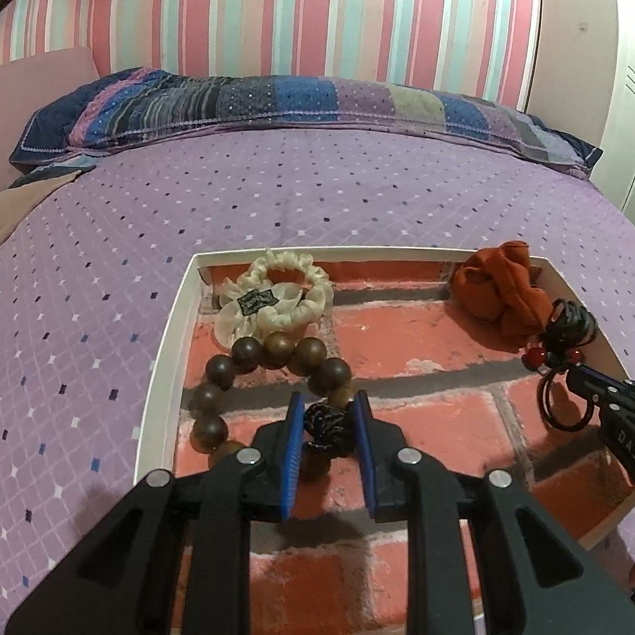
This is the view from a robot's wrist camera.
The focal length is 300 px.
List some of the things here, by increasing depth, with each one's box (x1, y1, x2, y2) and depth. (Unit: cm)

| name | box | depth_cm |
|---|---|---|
| cream scrunchie | [214, 250, 334, 349] | 18.2 |
| orange scrunchie | [451, 241, 552, 338] | 19.8 |

